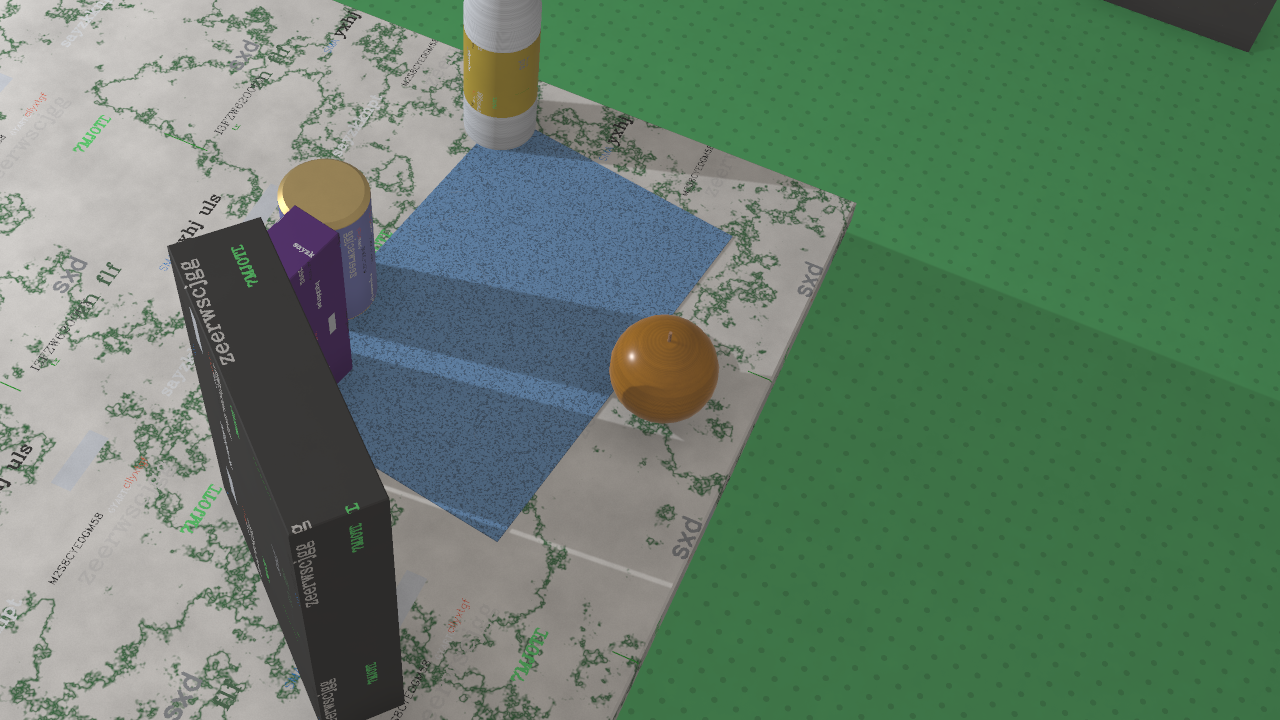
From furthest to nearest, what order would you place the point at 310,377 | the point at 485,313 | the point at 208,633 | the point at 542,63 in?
1. the point at 542,63
2. the point at 485,313
3. the point at 208,633
4. the point at 310,377

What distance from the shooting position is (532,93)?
139.5cm

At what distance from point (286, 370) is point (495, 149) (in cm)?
50.7

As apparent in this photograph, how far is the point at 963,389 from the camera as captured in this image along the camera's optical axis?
7.964 feet

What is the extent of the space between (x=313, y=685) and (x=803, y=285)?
518mm

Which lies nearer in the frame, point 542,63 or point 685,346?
point 685,346

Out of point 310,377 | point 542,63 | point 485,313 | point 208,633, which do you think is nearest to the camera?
point 310,377

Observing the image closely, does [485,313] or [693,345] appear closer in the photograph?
[693,345]

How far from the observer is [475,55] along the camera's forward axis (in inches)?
53.05

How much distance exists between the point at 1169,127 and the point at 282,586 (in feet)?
6.714

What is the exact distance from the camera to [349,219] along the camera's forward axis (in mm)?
1229

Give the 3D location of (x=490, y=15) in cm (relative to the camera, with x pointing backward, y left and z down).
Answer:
(-130.9, 11.3, -26.0)

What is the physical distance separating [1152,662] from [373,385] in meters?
1.311

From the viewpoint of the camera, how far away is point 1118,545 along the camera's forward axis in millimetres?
2311

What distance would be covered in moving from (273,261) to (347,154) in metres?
0.430

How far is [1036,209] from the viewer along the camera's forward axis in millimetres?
2619

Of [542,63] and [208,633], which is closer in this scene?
[208,633]

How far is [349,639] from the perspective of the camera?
1042 mm

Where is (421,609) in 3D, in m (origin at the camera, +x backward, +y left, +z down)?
(-1.201, 0.151, 0.173)

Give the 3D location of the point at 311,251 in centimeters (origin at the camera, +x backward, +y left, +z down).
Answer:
(-115.2, 21.8, -7.2)

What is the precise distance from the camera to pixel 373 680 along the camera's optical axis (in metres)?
1.107

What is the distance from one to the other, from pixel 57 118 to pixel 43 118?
0.036 feet

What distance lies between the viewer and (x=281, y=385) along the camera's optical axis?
3.138ft
